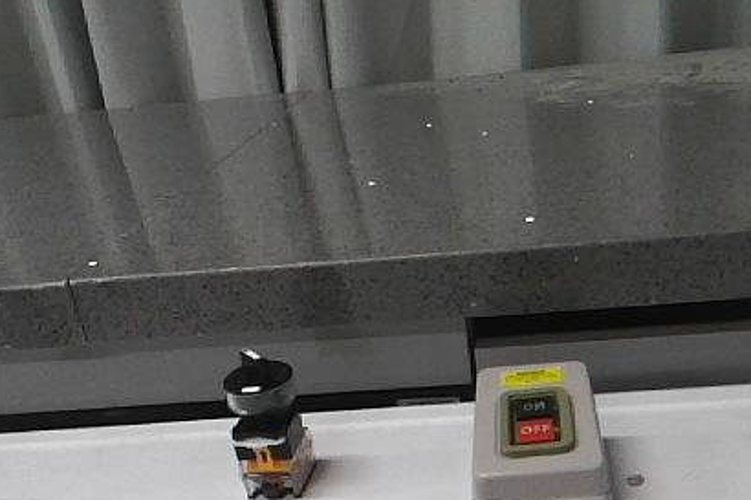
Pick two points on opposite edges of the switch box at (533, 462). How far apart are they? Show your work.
Physical size: about 5.6 cm
Edges: (472, 467), (606, 458)
Size in the image = sqrt((606 - 472)^2 + (467 - 458)^2) = 134 px
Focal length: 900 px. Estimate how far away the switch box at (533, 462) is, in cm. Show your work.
Distance = focal length * physical size / size in the image = 900 * 5.6 / 134 = 37.6 cm
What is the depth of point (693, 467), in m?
0.450
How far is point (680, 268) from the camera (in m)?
0.479
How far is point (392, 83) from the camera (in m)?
1.058
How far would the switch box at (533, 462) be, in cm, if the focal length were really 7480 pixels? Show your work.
Distance = focal length * physical size / size in the image = 7480 * 5.6 / 134 = 312.6 cm
